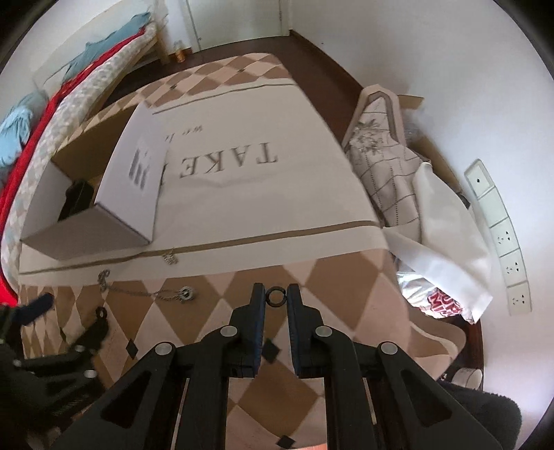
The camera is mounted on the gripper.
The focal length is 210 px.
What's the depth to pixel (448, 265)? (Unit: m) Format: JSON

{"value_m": 0.346}

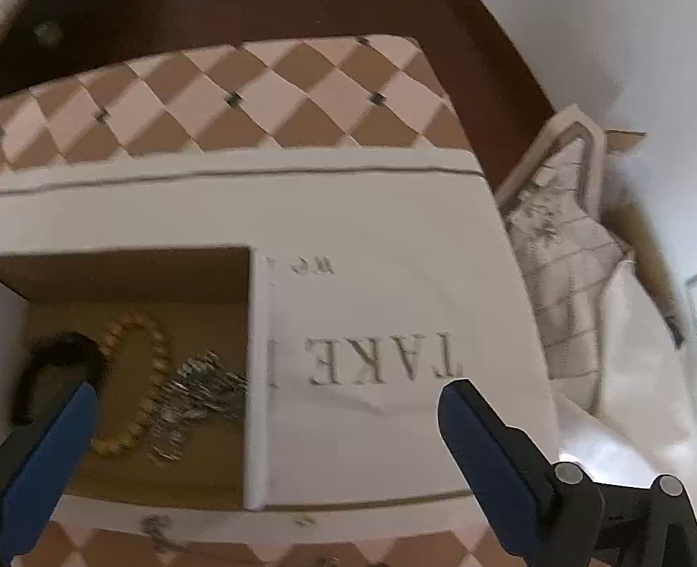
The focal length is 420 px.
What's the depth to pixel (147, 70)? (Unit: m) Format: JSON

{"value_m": 0.324}

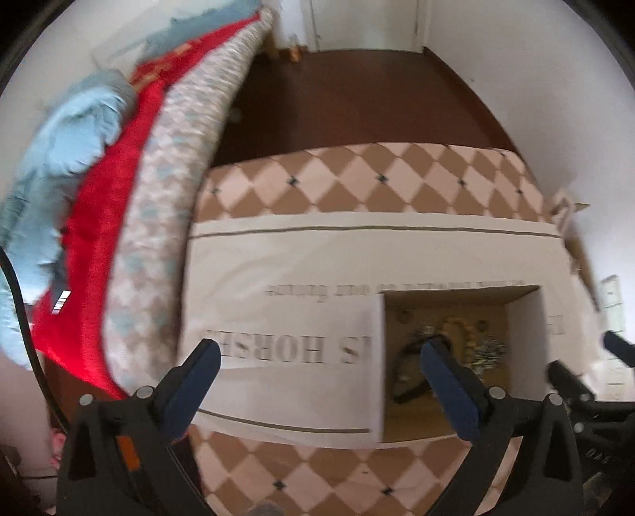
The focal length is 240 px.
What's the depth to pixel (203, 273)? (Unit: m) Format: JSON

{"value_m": 0.284}

